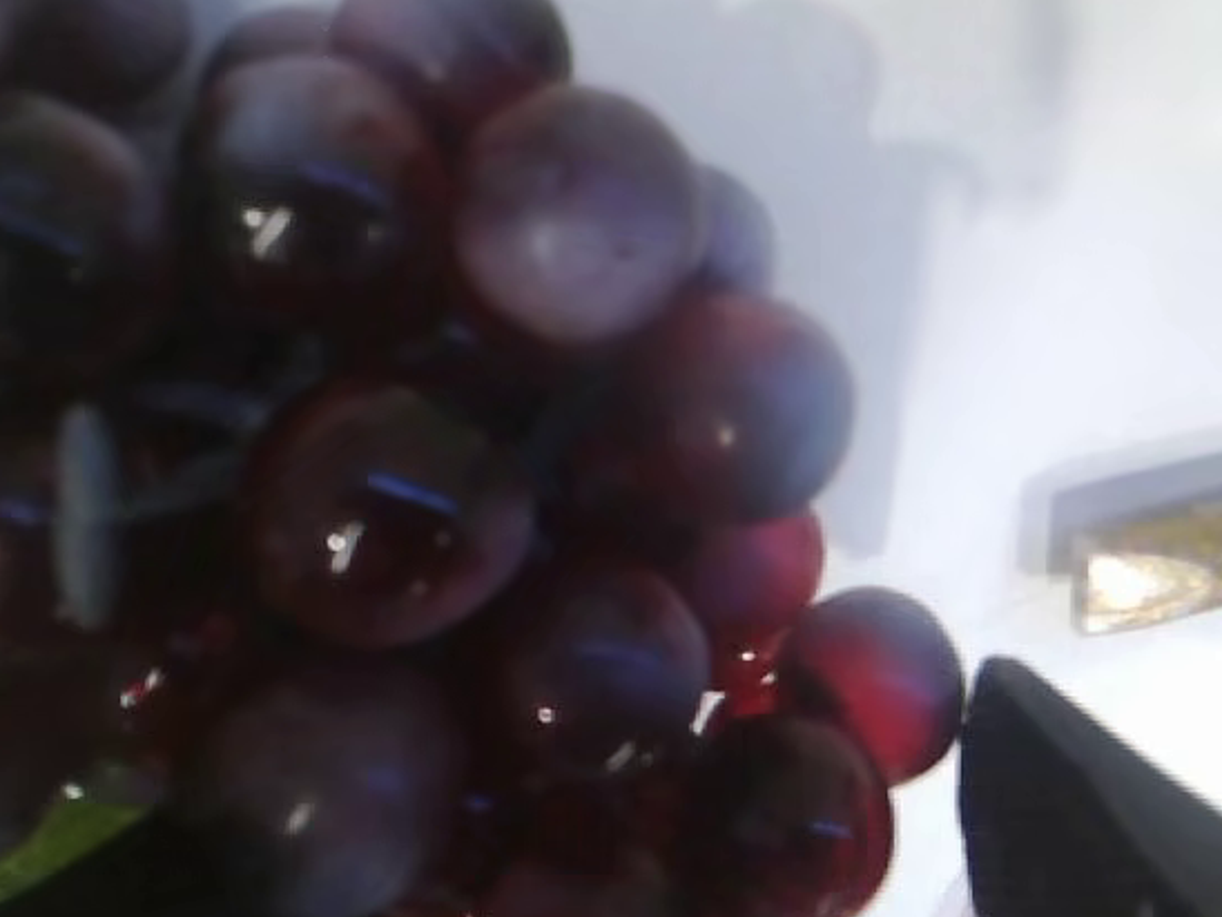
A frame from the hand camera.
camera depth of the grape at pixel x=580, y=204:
71 millimetres
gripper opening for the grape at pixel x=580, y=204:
17 millimetres
